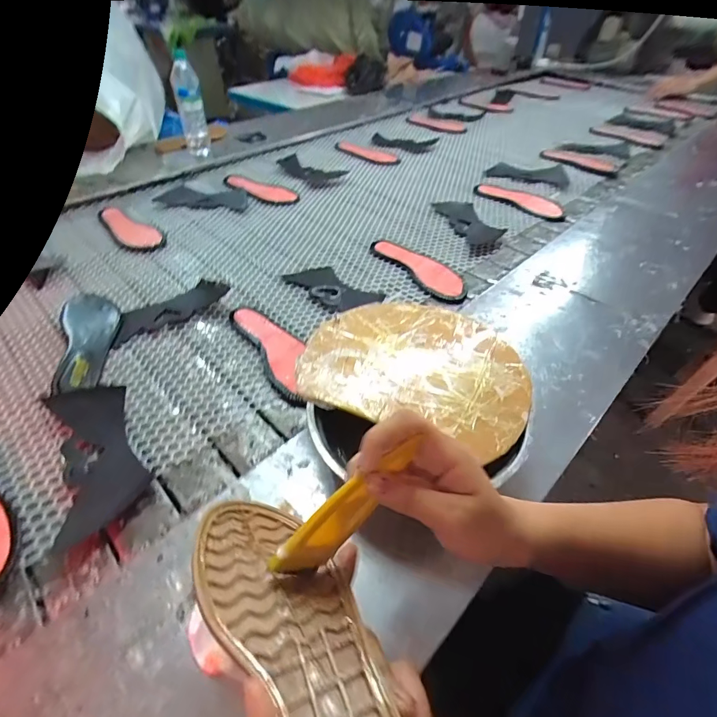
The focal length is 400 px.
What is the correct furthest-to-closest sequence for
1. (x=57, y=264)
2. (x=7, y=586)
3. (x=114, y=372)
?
(x=57, y=264) → (x=114, y=372) → (x=7, y=586)

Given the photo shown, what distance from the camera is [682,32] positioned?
5.788 feet

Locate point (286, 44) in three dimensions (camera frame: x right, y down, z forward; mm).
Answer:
(-354, -1547, 1980)

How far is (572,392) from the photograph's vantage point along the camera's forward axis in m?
0.501

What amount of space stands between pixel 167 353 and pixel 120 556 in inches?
11.29

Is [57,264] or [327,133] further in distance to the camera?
[327,133]

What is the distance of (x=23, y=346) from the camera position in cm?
60.3

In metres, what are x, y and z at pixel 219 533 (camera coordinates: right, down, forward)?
(-0.098, 0.123, 0.284)

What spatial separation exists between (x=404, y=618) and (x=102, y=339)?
55.4 centimetres

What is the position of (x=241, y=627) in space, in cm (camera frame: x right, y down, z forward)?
(-6.8, 15.5, 23.1)

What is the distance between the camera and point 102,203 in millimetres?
918

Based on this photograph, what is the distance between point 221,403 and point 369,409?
8.88 inches

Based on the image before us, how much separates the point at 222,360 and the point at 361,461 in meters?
0.401

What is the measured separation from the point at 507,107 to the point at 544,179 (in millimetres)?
684

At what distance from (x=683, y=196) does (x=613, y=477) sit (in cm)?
83.2

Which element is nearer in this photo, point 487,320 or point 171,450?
point 171,450

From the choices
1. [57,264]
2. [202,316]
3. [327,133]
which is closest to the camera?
[202,316]

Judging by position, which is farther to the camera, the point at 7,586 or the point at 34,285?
the point at 34,285

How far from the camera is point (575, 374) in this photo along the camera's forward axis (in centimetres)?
52.1

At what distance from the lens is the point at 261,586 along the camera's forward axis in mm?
256

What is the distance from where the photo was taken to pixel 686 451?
1250 mm

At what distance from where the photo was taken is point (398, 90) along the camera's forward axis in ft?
5.742

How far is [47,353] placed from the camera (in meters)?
0.594
